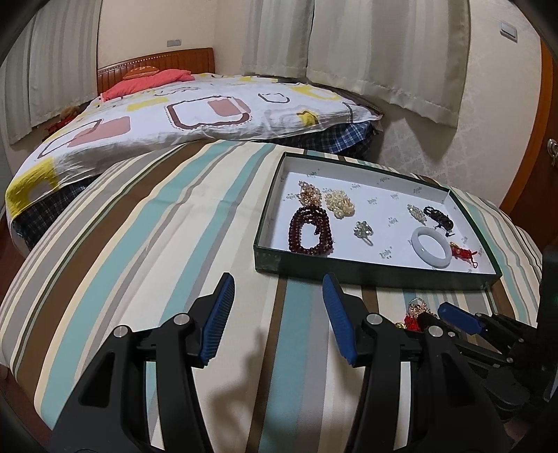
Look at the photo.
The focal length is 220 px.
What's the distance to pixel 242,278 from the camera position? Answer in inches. Approx. 7.7 inches.
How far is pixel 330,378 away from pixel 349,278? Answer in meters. Approx. 0.094 meters.
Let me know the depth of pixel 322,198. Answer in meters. Approx. 0.304 meters.
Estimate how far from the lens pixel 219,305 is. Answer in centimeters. Approx. 8.9 centimeters.
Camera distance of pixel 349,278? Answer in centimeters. Approx. 19.2 centimeters.
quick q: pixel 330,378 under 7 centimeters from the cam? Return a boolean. False
